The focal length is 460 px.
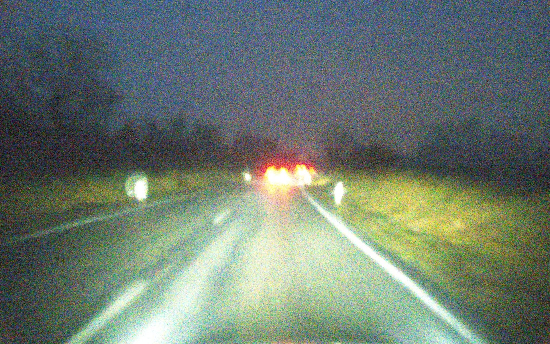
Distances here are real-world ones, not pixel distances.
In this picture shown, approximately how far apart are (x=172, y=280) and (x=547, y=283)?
582 cm

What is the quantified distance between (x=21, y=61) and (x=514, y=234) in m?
20.2

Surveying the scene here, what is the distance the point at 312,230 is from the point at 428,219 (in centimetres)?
456

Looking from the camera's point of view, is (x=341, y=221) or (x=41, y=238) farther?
(x=341, y=221)

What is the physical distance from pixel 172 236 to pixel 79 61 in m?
24.8

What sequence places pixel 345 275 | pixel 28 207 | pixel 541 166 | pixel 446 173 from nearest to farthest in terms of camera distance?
pixel 345 275, pixel 28 207, pixel 446 173, pixel 541 166

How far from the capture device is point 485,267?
788 centimetres

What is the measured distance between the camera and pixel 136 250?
8755 mm

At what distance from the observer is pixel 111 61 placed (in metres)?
33.7

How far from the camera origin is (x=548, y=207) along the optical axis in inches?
455

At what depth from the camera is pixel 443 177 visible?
2181 cm

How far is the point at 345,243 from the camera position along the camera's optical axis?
10.2 meters

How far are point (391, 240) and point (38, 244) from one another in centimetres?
742

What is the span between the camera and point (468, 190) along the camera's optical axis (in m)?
16.8

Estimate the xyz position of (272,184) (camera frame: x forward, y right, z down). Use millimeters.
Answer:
(44643, -692, 1427)

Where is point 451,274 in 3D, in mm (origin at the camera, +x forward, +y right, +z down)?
(7007, 2608, 1523)

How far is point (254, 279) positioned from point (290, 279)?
52cm

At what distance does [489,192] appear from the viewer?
1571 centimetres

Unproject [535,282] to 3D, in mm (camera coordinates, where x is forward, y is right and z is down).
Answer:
(7327, 4050, 1707)

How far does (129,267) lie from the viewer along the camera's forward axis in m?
7.33

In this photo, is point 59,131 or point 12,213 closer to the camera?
point 12,213

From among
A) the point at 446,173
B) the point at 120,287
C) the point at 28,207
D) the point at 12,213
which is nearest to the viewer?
the point at 120,287

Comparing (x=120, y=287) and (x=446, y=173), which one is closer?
(x=120, y=287)
